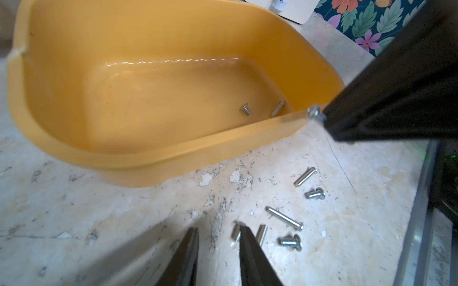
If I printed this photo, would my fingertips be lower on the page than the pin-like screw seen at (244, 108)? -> Yes.
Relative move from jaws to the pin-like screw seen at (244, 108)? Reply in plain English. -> Move 2.6 cm to the right, 3.6 cm up and 12.4 cm forward.
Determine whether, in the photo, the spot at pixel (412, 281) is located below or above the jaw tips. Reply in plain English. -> The spot at pixel (412, 281) appears below the jaw tips in the photo.
